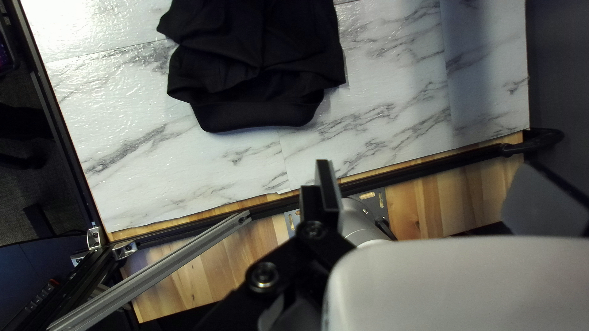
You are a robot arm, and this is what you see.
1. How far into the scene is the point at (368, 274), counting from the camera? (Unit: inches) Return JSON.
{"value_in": 2.8}
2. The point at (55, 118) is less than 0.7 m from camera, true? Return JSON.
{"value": true}
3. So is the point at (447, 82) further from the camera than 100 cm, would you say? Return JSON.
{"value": false}
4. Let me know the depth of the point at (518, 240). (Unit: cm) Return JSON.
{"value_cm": 7.8}
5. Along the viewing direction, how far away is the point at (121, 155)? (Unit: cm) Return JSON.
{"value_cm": 50.1}
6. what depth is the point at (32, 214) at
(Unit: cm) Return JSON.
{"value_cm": 125.5}
